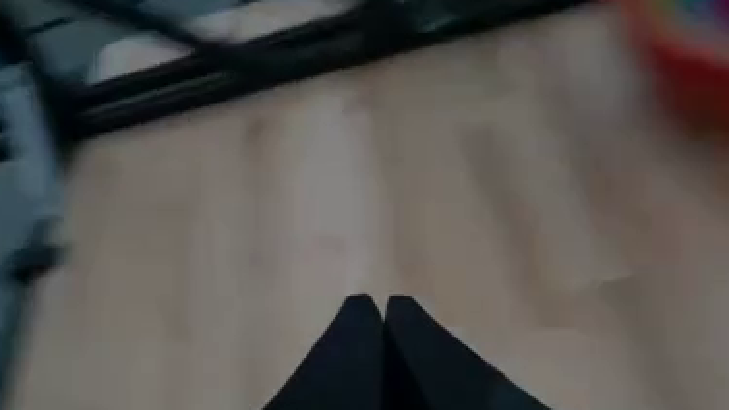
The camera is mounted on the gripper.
(1) Okay, the spot at (24, 111) versus the spot at (644, 273): which one's closer to the camera?
[A] the spot at (24, 111)
[B] the spot at (644, 273)
Solution: B
(2) What distance is the spot at (122, 51) from the camera at?
[A] 34.6 centimeters
[B] 74.6 centimeters
[C] 16.0 centimeters
[D] 161.0 centimeters
Solution: B
(3) Okay, the spot at (720, 136) versus the spot at (126, 74): which one's closer to the camera?
[A] the spot at (720, 136)
[B] the spot at (126, 74)
Solution: A
(4) Guess how far the spot at (434, 242) is from the lens.
[A] 29.8 centimeters
[B] 18.6 centimeters
[C] 47.7 centimeters
[D] 76.5 centimeters
Solution: C
(5) Taking depth into account, what's the distance between the spot at (24, 111) and the spot at (126, 74)?
[A] 8.8 centimeters
[B] 13.6 centimeters
[C] 5.7 centimeters
Solution: B
(6) I want to know how far the spot at (213, 219) is from the spot at (644, 273).
[A] 19.5 centimeters
[B] 34.0 centimeters
[C] 6.4 centimeters
[D] 11.2 centimeters
Solution: B
(7) How far does the camera sit from the spot at (213, 219)?
[A] 54.6 centimeters
[B] 25.5 centimeters
[C] 37.3 centimeters
Solution: A
(8) For the log: distance between the spot at (122, 51) and the spot at (720, 136)?
[A] 63.1 centimeters
[B] 33.1 centimeters
Solution: A
